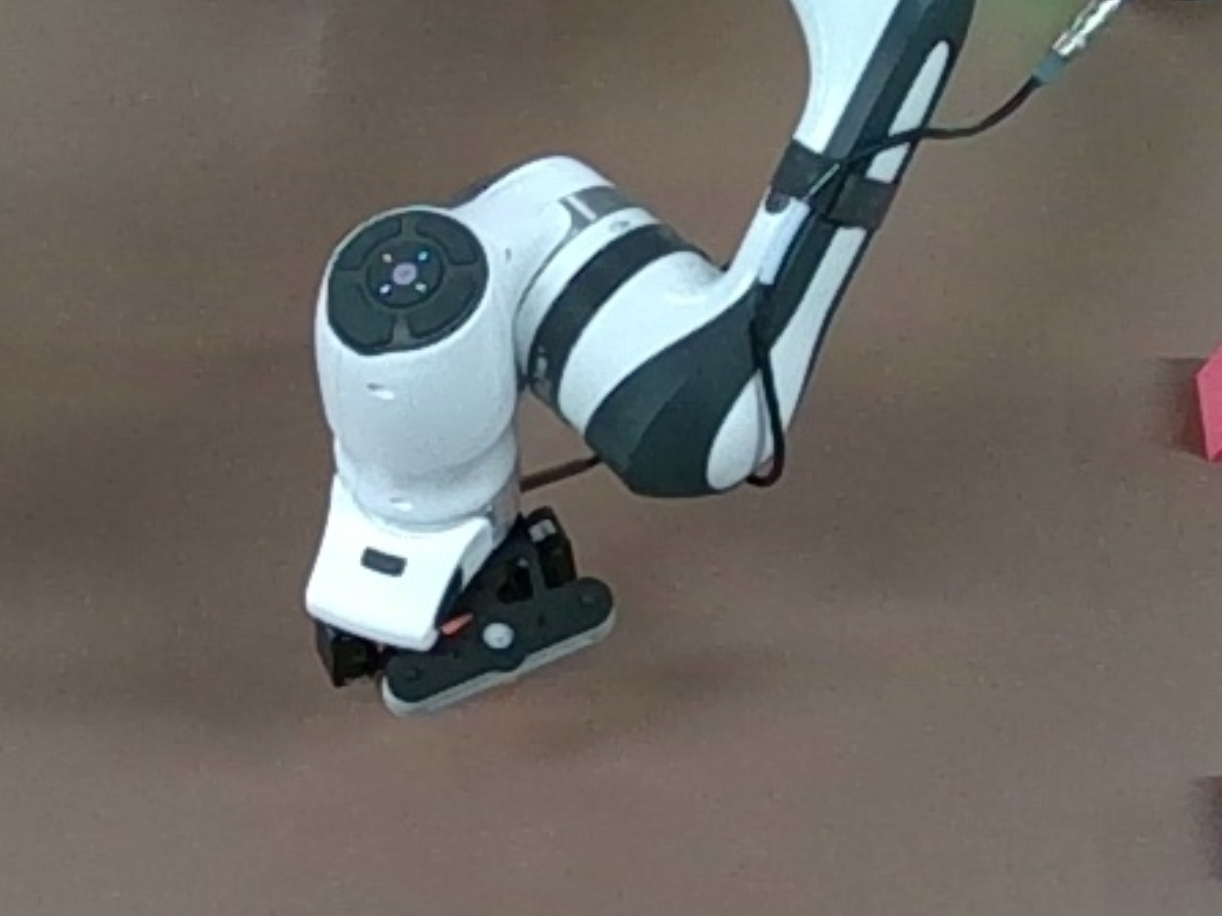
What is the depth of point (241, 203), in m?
1.232
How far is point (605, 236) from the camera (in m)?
0.787
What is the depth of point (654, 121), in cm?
125.0
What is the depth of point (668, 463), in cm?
77.1
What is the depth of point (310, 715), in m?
1.102
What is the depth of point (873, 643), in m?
1.113
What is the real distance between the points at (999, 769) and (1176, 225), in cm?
40.5
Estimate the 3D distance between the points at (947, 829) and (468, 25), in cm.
63.3
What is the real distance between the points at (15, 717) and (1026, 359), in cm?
68.7
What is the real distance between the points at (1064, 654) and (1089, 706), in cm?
3.6
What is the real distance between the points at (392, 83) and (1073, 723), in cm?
61.8
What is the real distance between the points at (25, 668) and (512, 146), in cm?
48.5
